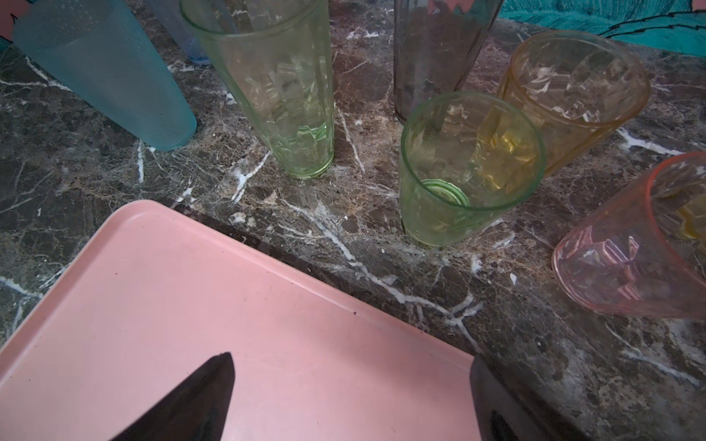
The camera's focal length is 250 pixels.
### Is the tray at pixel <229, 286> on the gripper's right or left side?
Left.

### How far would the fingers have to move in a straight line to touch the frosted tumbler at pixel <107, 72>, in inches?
Approximately 10.8 in.

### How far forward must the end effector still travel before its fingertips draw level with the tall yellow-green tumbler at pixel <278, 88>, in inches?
Approximately 4.6 in.

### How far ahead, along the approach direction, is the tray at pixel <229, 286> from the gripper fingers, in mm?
Approximately 113 mm.

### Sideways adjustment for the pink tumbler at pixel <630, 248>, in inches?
Right by 6.2 in.

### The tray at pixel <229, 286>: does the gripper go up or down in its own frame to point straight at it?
Down.

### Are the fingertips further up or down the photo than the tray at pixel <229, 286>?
Down.

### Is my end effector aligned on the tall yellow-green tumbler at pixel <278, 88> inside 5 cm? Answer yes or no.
No.

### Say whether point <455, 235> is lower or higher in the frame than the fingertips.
Higher.

